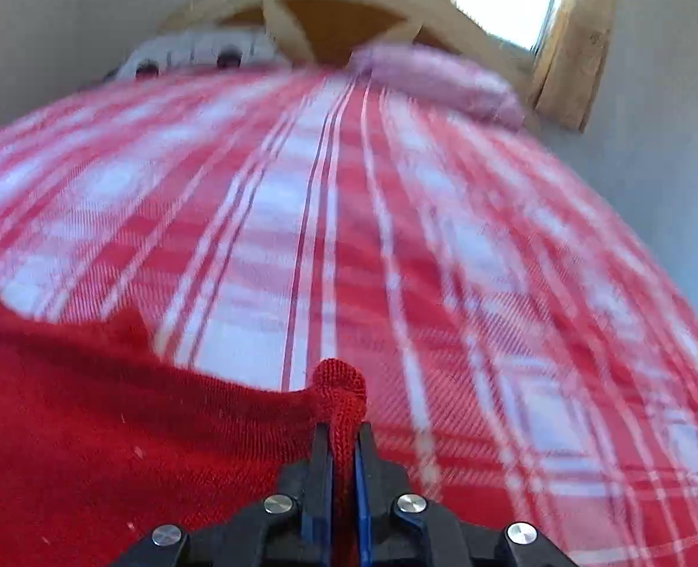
Operator: Would the spot at pixel [246, 203] be more than 58 cm from the camera in this shot? True or false?
Robot: false
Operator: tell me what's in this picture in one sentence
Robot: a gripper is holding up a piece of knit fabric in front of a bed with a plaid cover, pillows and a wooden headboard.
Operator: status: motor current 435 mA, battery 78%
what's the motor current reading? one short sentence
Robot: the motor current is 435 mA.
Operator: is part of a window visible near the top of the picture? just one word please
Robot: yes
Operator: What's the range from the camera to the garment @ [41, 434]? Roughly is fine.
Robot: 10 cm
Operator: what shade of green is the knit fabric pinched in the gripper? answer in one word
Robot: red
